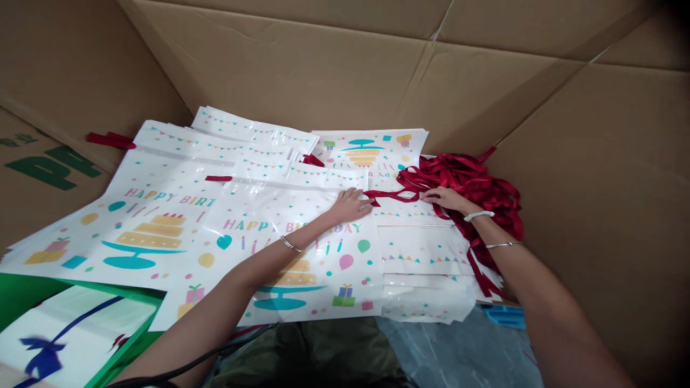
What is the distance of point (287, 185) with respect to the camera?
0.487 m

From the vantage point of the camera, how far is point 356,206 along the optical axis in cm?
42.1

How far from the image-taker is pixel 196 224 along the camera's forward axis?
39.5 centimetres

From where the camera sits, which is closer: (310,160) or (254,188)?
(254,188)

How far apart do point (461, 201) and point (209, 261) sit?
0.594 metres

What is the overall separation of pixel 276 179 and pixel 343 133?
1.069 feet

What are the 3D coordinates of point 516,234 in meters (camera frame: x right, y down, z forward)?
(0.456, 0.137, 0.443)

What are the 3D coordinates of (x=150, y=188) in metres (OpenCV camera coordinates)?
(-0.518, -0.023, 0.453)

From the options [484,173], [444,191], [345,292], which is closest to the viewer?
[345,292]

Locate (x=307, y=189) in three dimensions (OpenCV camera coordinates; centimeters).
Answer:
(-10.2, -2.2, 49.0)

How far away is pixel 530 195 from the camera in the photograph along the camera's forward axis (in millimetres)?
467

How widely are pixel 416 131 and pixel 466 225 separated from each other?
0.414 meters

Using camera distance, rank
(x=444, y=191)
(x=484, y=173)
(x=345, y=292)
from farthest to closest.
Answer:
(x=484, y=173), (x=444, y=191), (x=345, y=292)

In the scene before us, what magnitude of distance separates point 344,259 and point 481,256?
334 millimetres

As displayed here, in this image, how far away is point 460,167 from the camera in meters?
0.583

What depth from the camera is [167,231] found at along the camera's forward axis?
15.06 inches

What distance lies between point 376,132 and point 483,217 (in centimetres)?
45.7

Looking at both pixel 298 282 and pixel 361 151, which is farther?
pixel 361 151

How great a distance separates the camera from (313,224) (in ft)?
1.266

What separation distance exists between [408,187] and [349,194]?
0.724 feet

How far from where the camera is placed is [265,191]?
464 millimetres

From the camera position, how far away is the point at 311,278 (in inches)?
13.38

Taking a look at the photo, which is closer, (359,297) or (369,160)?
(359,297)
